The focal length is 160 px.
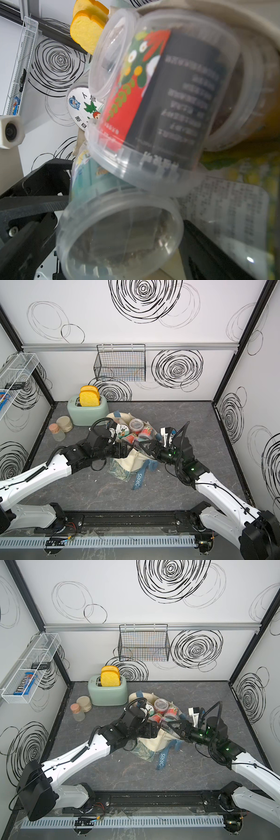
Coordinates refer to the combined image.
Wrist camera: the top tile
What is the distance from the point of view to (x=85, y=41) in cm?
40.9

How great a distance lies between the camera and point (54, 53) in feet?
2.206

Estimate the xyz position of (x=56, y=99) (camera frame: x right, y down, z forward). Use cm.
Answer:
(-39.5, -18.0, 67.7)

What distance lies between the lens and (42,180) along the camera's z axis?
18.3 cm

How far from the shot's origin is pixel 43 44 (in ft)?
2.116

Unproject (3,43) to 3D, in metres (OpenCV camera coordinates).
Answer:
(-0.564, -0.379, 0.550)

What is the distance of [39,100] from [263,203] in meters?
0.774

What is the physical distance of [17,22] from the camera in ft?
1.889

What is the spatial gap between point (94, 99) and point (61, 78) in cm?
65.9

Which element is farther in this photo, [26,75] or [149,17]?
[26,75]

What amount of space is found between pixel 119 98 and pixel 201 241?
0.241ft

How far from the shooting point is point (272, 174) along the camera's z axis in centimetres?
8.9

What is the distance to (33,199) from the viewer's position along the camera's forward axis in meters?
0.121

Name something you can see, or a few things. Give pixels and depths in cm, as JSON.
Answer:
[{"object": "red-labelled jar", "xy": [152, 97], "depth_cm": 6.6}]

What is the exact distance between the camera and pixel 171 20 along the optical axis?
2.80 inches

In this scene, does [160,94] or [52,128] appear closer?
[160,94]

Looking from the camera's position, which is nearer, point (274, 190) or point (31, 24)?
point (274, 190)

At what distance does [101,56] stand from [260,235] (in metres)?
0.153
